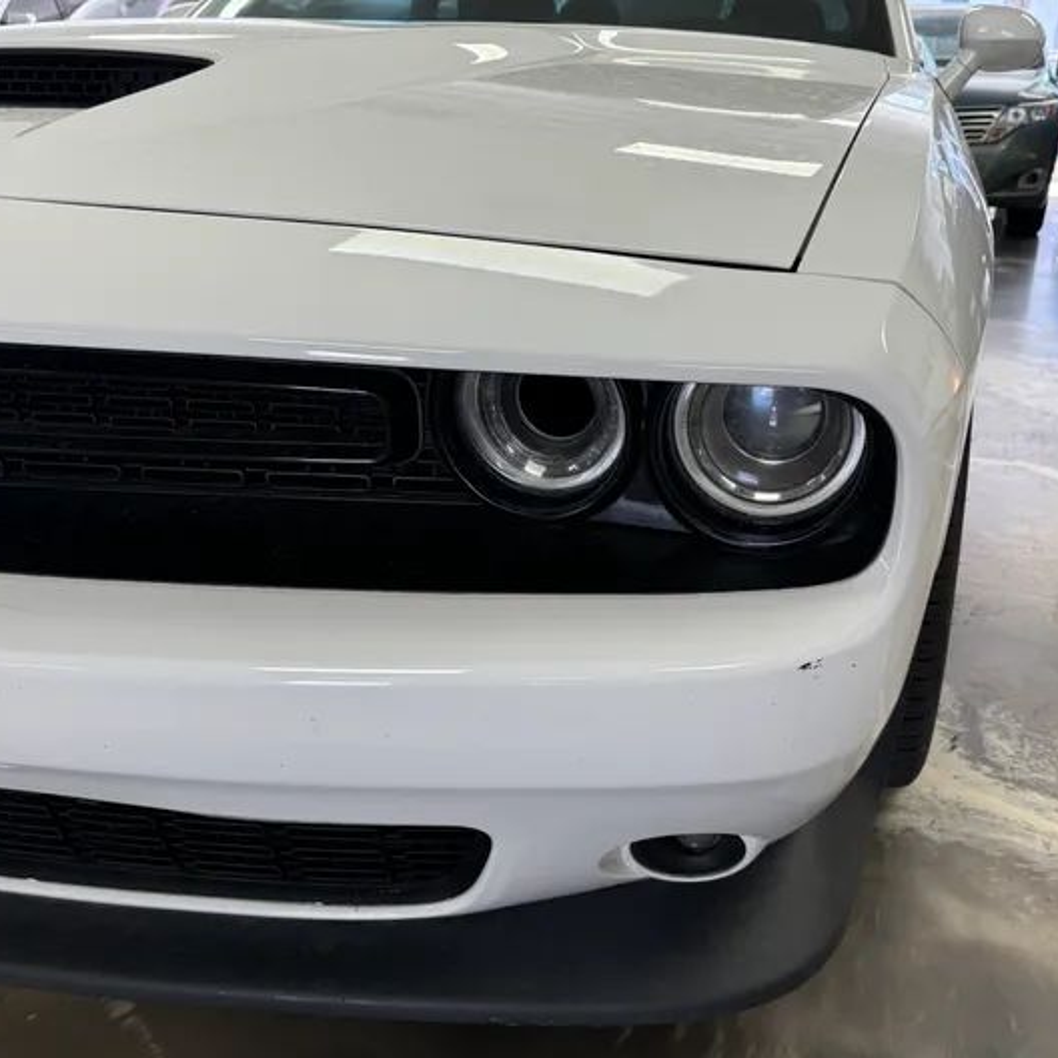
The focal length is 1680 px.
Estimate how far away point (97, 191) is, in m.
1.47
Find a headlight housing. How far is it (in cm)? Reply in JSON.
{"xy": [760, 459], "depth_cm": 147.4}
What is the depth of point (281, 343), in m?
1.34
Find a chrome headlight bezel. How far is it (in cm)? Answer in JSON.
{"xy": [752, 511], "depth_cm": 145.2}
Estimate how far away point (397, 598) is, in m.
1.41
